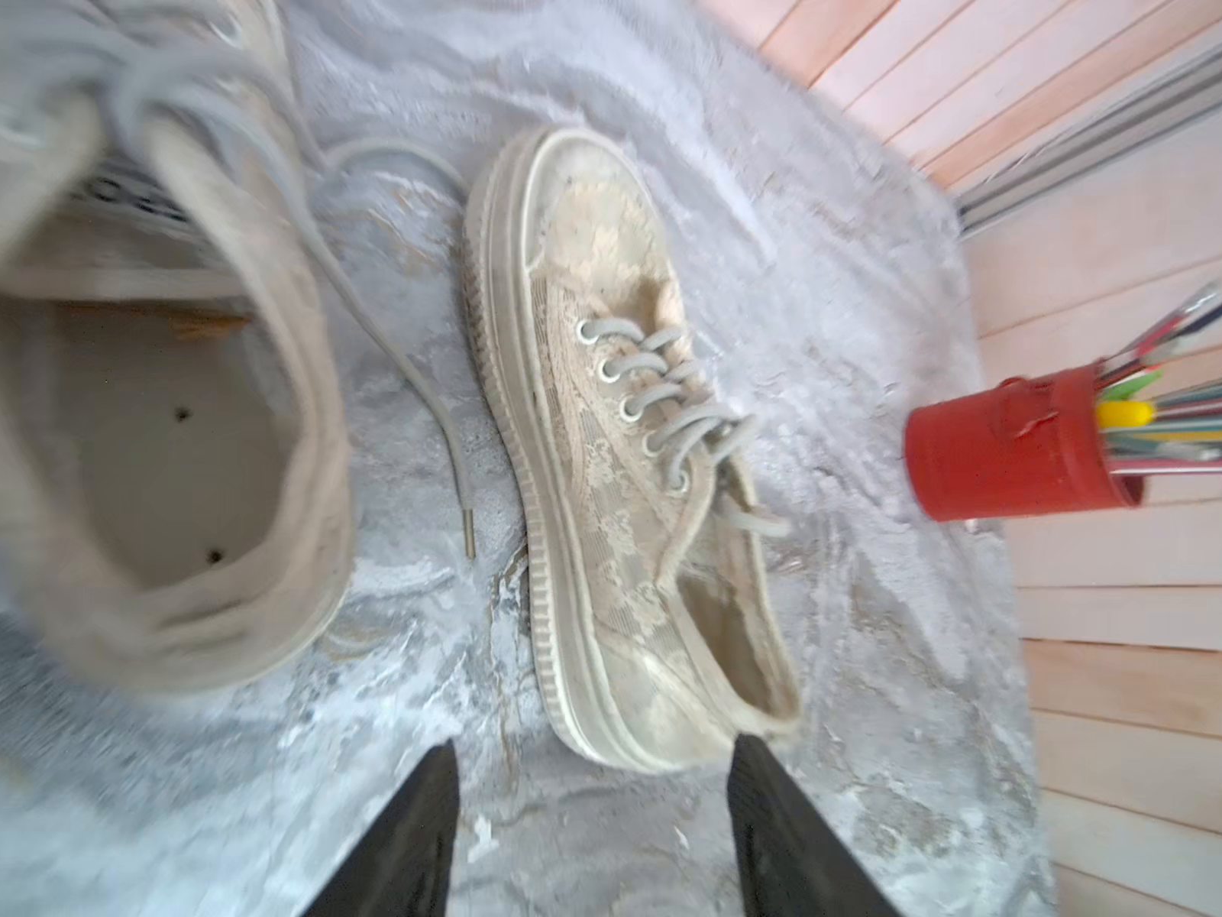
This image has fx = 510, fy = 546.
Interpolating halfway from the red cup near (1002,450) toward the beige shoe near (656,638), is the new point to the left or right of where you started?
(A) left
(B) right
A
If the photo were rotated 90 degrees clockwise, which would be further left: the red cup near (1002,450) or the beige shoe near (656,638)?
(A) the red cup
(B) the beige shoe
B
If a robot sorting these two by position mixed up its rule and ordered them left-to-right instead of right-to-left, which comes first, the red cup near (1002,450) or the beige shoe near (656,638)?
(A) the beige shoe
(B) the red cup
A
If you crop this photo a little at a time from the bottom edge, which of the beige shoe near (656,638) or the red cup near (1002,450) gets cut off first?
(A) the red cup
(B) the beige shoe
B
